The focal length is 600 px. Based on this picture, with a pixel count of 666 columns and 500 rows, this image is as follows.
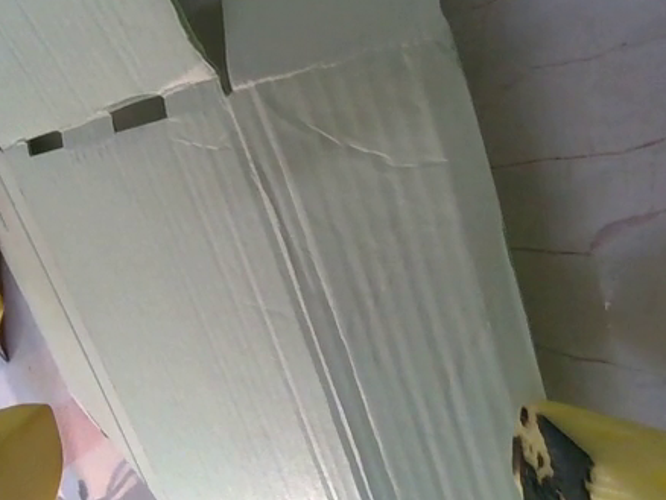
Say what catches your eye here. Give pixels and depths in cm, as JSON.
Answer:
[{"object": "paper box", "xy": [298, 298], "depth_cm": 11.4}]

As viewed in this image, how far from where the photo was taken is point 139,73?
0.359ft

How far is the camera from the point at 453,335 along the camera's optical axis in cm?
10.4

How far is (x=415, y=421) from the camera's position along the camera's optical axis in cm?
11.4

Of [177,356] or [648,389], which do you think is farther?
[177,356]

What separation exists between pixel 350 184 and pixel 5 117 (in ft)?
0.342

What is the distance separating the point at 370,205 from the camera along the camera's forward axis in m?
0.099

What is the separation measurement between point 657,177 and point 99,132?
4.22 inches

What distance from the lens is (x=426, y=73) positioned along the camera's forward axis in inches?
3.47

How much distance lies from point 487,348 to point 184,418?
0.326 feet

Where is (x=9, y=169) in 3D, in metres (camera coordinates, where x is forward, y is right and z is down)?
(0.162, -0.093, -0.023)

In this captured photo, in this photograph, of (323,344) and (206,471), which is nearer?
(323,344)

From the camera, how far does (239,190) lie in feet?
0.359

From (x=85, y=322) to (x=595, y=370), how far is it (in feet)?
0.464

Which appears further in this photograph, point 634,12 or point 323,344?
point 323,344

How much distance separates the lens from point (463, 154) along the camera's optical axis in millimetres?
93

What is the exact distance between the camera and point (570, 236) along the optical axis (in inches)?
3.90

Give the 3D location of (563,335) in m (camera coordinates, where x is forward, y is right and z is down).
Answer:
(0.109, 0.040, 0.015)
